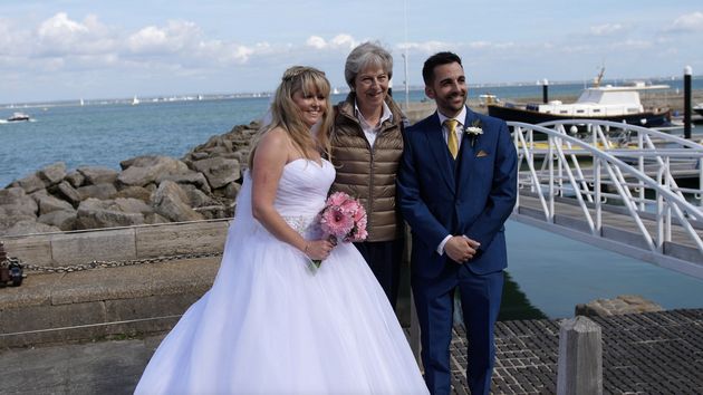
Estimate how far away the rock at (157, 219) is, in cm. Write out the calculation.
Edges: (144, 221), (170, 221)
Physical size ≈ 29.9 cm
Size in pixels = 170 - 144 = 26 px
Focal length ≈ 780 px
Distance = focal length · physical size / size in pixels = 780 · 29.9 / 26 = 897.0 cm
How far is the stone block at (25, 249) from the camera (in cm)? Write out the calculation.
Edges: (0, 241), (49, 239)
Physical size ≈ 39.1 cm
Size in pixels = √((49 - 0)² + (241 - 239)²) = 49 px
Distance = focal length · physical size / size in pixels = 780 · 39.1 / 49 = 622.4 cm
